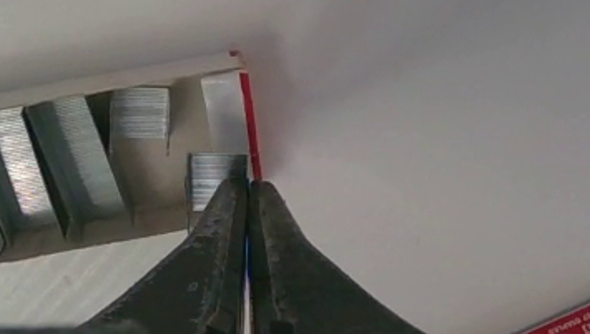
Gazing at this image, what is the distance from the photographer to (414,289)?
199 millimetres

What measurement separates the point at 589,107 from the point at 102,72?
114mm

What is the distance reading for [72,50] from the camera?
0.143 metres

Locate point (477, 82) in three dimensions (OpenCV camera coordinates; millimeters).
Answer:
(41, -20, 165)

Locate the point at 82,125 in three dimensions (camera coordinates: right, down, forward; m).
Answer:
(-0.044, -0.009, 0.144)

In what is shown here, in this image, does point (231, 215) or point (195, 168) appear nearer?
point (231, 215)

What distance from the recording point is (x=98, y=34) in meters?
0.142

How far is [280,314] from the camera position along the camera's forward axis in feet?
0.269

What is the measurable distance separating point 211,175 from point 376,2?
0.167 ft

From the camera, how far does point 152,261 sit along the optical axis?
0.177m

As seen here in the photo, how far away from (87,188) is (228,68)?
4.1 cm

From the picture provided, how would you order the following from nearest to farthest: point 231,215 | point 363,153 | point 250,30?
point 231,215 < point 250,30 < point 363,153

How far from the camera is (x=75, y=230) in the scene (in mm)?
159

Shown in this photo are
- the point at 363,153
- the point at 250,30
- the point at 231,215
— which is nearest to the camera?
the point at 231,215

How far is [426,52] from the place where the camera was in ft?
0.519

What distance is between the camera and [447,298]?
0.203 m

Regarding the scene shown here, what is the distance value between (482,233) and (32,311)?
117 mm

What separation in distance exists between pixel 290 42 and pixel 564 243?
0.100 metres

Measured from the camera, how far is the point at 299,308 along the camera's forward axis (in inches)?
3.30

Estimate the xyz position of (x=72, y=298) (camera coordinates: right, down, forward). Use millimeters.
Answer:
(-56, 33, 180)

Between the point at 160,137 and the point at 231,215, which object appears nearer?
the point at 231,215

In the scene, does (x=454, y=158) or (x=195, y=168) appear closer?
(x=195, y=168)

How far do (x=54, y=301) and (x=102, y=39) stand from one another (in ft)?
0.240
